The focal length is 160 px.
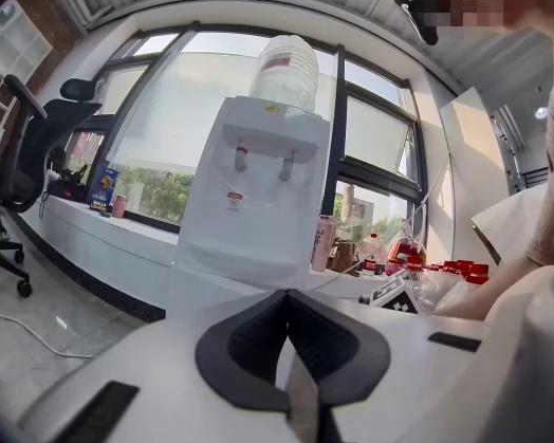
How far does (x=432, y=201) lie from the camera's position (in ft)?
3.218

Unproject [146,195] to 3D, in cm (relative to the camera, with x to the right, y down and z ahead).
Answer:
(-89.4, -17.2, 92.3)

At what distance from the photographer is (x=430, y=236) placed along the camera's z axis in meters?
0.967

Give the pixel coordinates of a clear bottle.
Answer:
[287,71]

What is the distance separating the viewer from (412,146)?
1151 millimetres

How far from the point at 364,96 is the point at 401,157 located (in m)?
0.652

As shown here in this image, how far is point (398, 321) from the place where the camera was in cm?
5.0

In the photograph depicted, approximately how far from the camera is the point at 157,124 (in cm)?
93.1

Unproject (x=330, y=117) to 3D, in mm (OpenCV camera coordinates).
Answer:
(394, -775, 1025)

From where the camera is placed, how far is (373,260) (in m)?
0.723

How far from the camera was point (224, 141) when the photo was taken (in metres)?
0.347

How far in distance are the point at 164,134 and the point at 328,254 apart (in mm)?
1331

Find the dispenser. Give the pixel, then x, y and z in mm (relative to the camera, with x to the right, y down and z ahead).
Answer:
[255,189], at (-52, -75, 372)

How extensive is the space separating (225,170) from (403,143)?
169.0cm

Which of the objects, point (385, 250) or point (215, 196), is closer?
point (215, 196)

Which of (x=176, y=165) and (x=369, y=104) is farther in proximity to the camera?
(x=369, y=104)

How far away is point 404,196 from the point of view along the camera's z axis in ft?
3.537

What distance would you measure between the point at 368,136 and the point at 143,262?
65.84 inches

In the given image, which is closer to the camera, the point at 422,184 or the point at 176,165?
the point at 176,165
